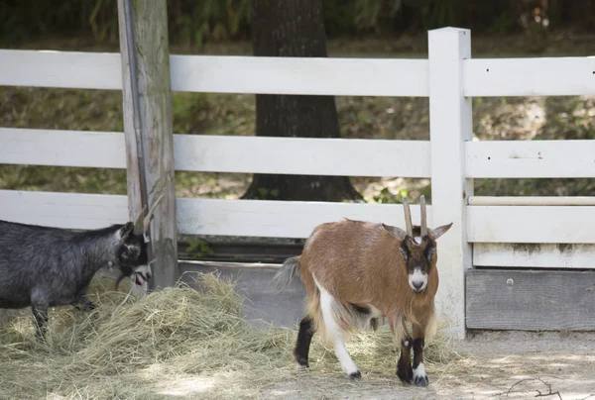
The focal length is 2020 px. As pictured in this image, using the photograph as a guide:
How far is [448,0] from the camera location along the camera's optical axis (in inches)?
1075

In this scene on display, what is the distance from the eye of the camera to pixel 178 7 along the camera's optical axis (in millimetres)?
28687

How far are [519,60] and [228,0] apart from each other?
48.7 ft

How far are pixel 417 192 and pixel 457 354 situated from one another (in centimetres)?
726

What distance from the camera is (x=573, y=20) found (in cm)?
2742

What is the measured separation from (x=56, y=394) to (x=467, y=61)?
3469 mm

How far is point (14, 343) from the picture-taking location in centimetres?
1255

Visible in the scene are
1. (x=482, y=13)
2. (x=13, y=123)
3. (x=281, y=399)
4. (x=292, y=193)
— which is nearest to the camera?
(x=281, y=399)

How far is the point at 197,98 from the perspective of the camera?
23.6m

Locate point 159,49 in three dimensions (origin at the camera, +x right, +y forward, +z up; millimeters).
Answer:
(-892, 13000, 975)

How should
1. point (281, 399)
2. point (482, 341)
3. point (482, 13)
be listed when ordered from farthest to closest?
point (482, 13)
point (482, 341)
point (281, 399)

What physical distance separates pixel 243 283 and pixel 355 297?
258 cm

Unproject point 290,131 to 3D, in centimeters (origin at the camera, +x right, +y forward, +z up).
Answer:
(-6, 1717, 59)

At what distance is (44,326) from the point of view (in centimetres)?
1252

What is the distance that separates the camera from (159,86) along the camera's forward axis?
13.0 metres

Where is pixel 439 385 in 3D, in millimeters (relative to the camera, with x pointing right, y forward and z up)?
(761, 10781, -995)

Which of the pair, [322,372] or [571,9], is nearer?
[322,372]

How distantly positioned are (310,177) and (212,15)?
35.8 ft

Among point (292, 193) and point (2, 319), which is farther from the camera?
point (292, 193)

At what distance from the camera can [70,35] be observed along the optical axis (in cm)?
2933

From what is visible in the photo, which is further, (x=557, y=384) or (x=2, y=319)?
(x=2, y=319)

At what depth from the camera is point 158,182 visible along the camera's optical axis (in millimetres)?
13172

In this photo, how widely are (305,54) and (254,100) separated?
6.46m
